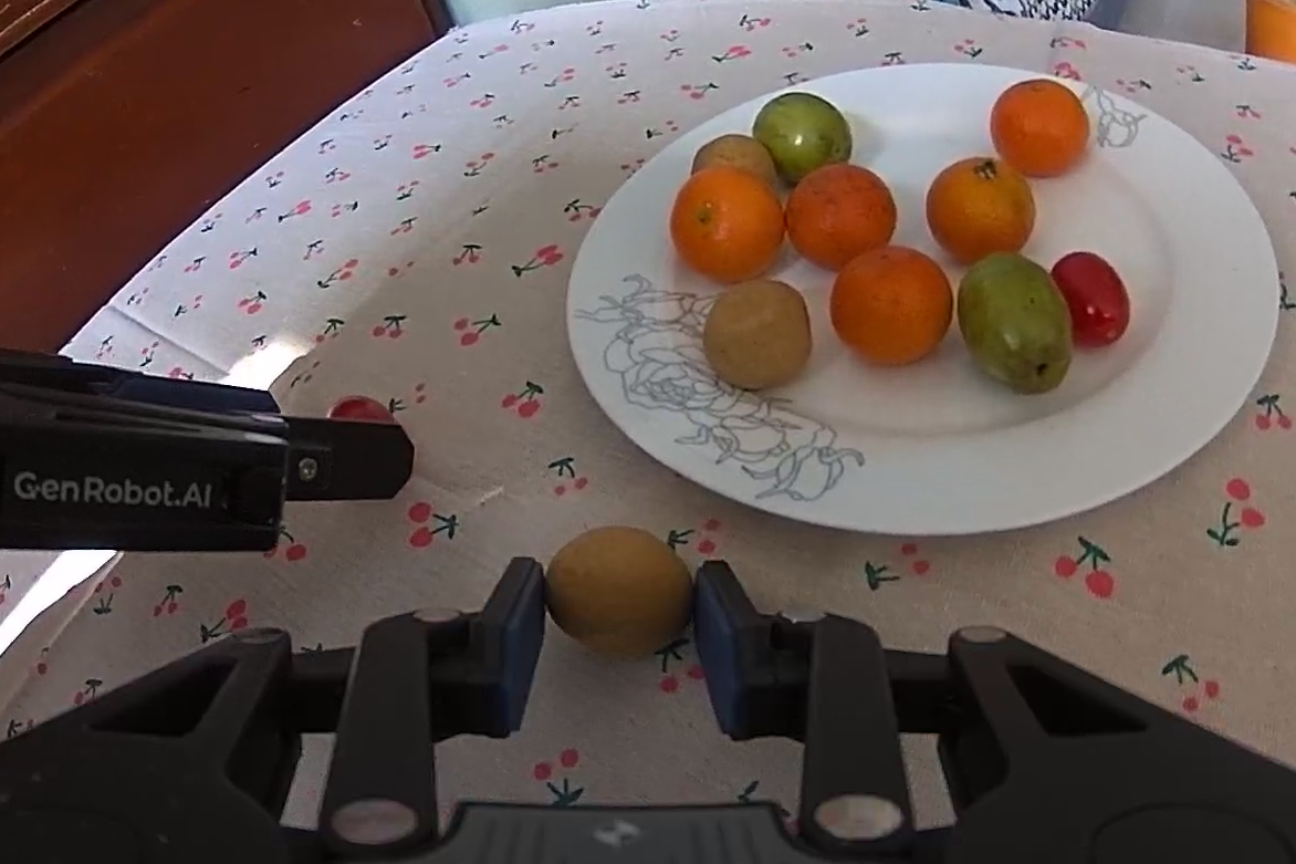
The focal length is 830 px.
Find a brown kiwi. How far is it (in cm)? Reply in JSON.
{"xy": [618, 591], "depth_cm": 13.7}
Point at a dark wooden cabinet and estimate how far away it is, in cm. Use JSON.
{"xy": [107, 107], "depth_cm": 34.8}
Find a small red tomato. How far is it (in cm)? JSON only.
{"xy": [1091, 298], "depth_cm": 17.3}
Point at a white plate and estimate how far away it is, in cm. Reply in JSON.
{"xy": [1202, 417], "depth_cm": 14.5}
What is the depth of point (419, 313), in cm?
27.6
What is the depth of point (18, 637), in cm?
22.1
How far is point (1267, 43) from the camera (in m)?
0.491
